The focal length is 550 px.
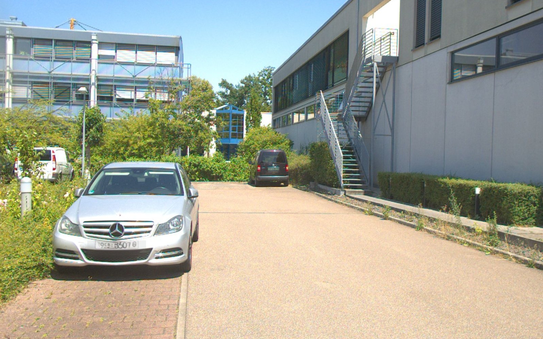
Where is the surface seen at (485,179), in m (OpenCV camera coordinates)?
(5.61, 0.26, 14.36)

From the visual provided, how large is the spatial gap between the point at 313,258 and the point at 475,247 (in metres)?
3.50

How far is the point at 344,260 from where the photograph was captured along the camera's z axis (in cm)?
862

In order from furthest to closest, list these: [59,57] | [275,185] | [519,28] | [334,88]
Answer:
[59,57] > [334,88] > [275,185] > [519,28]

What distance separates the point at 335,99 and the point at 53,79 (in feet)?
73.7

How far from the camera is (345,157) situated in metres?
26.7

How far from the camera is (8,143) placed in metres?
32.8

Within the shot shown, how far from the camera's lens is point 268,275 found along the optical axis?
732cm

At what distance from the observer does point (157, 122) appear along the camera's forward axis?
33314mm

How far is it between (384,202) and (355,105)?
341 inches

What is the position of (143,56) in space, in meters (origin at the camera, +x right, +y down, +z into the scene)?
(-11.23, -9.40, 48.29)

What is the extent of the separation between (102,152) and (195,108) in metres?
6.21

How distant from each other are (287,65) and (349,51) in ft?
65.0

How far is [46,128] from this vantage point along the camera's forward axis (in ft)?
112

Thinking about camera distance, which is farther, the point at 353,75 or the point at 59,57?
the point at 59,57

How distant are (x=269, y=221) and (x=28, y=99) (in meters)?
32.8

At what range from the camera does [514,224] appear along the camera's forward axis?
1170 cm

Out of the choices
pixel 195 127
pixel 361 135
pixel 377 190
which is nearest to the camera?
pixel 377 190

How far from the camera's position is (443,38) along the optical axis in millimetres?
17899

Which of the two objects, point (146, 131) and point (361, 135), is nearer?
point (361, 135)

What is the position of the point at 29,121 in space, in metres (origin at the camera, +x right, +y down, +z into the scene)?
(-13.88, -2.62, 31.91)

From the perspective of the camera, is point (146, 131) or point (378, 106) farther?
point (146, 131)

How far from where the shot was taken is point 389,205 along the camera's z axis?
645 inches
